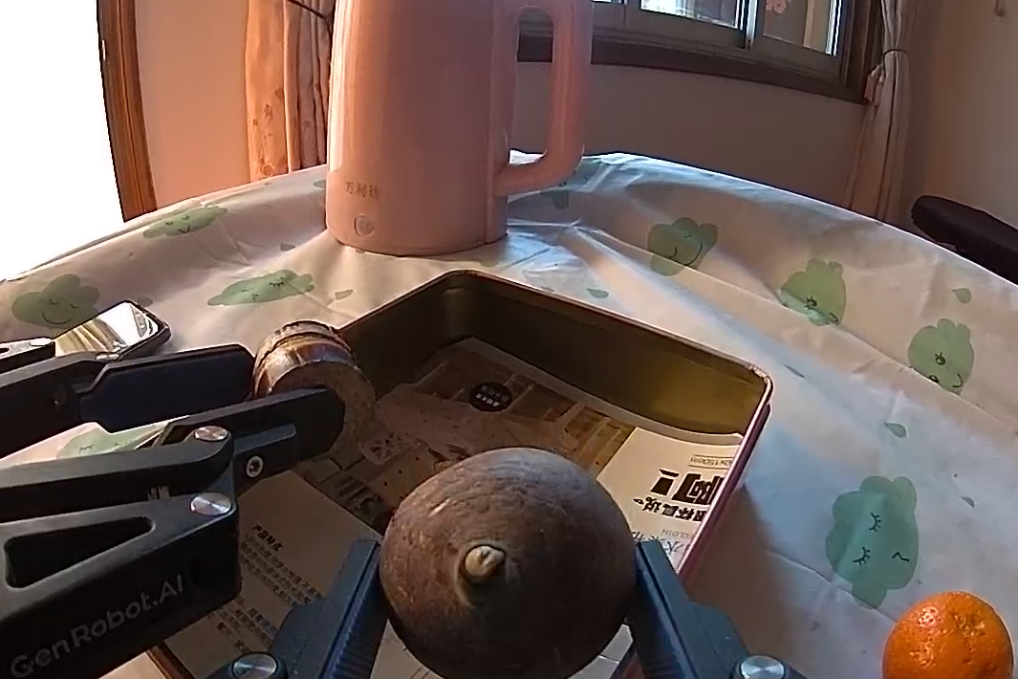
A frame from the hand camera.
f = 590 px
Question: Does moving the tangerine at column 950, row 643 to the image centre require increasing its x-coordinate?
Answer: no

Question: To pass between the brown round fruit at column 509, row 556 and the tangerine at column 950, row 643 without going around either, which side of the brown round fruit at column 509, row 556 should the fingers skim past, left or right?
Answer: right

